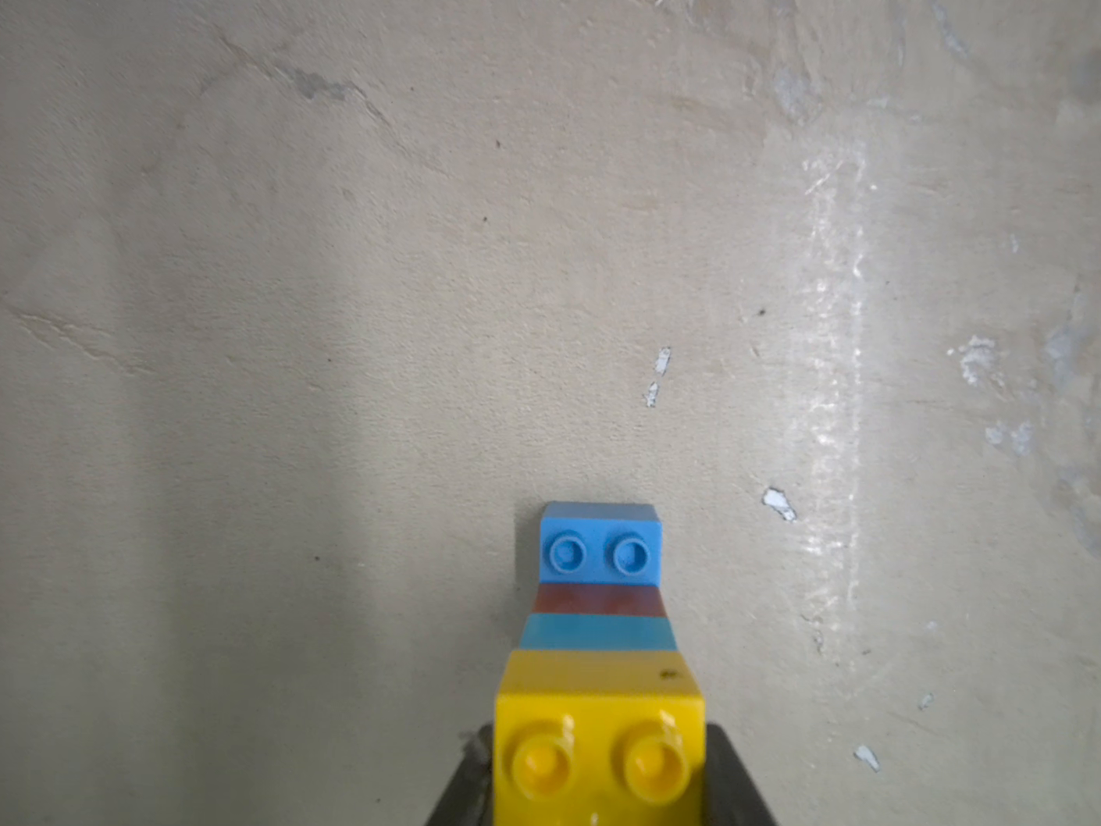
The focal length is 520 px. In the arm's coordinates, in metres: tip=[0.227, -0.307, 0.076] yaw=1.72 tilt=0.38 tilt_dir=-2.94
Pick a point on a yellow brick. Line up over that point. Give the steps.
Yellow brick: pixel (598, 820)
Spot straight below the gripper: (606, 751)
Gap right in the image ≈ 0.000 m
Gap up in the image ≈ 0.004 m
Image right, in the arm's axes = (cos(yaw), sin(yaw)) = (cos(1.72), sin(1.72)) = (-0.149, 0.989)
Image up, in the arm's axes = (-sin(yaw), cos(yaw)) = (-0.989, -0.149)
Move = gap right × image right + gap up × image up = 0.000 × (-0.149, 0.989) + 0.004 × (-0.989, -0.149) = (-0.004, -0.001) m
Target = tip + move = (0.227, -0.307) + (-0.004, -0.001) = (0.223, -0.308) m
Distance to move = √((-0.004)² + (-0.001)²) = 0.004 m
Already lined up (within 0.02 m)? 0.004 < 0.02, so yes
